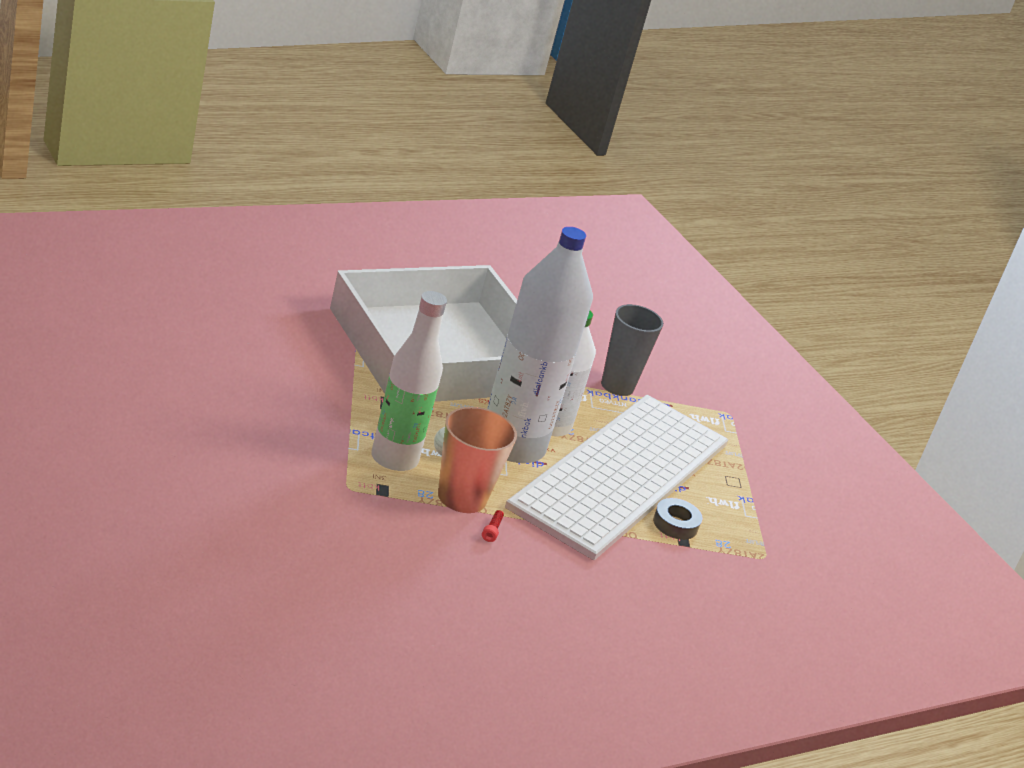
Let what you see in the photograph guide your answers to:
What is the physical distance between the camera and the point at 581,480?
218.6 centimetres

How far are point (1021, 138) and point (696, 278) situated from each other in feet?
11.34

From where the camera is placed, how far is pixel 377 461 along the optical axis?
84.43 inches

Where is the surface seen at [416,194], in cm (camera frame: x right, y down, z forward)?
(-24.3, -48.3, 448.6)

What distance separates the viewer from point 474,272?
248.1 centimetres

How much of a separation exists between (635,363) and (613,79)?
8.492ft

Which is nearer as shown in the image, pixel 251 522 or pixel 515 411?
pixel 251 522

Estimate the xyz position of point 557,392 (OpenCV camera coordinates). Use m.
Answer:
(0.056, 0.010, 2.171)

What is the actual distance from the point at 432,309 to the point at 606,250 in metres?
0.76

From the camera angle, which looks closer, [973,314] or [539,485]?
[539,485]

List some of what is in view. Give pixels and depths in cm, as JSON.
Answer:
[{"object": "bottle", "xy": [411, 390], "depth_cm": 207.8}, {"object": "cup", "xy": [473, 457], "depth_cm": 204.5}]

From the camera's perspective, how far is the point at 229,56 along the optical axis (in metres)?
4.91

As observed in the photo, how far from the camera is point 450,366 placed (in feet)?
7.42

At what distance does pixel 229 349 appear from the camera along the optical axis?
2274mm

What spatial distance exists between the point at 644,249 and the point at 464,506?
0.82 metres

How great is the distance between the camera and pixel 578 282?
6.874 ft

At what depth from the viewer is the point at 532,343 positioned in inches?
83.56

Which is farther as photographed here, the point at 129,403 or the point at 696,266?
the point at 696,266
